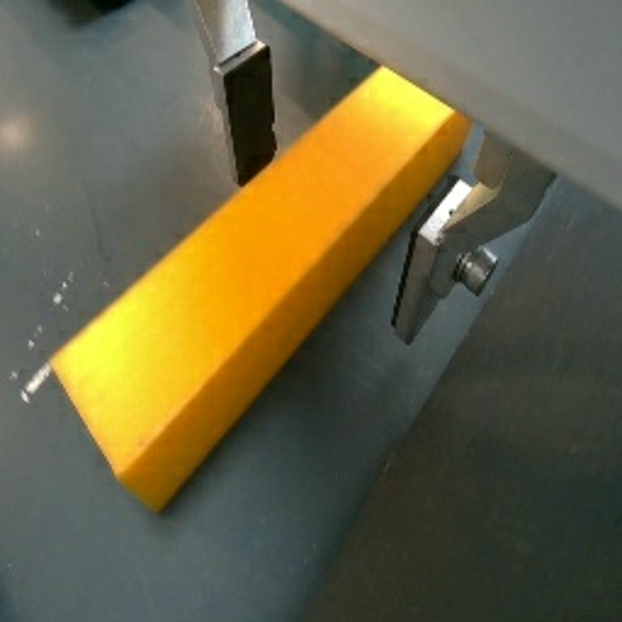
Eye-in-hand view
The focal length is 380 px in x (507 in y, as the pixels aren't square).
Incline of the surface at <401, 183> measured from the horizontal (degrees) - 82 degrees
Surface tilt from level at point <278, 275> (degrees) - 0 degrees
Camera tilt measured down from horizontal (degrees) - 58 degrees
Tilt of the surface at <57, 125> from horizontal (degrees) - 0 degrees
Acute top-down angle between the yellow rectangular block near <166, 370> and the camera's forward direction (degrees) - 41 degrees
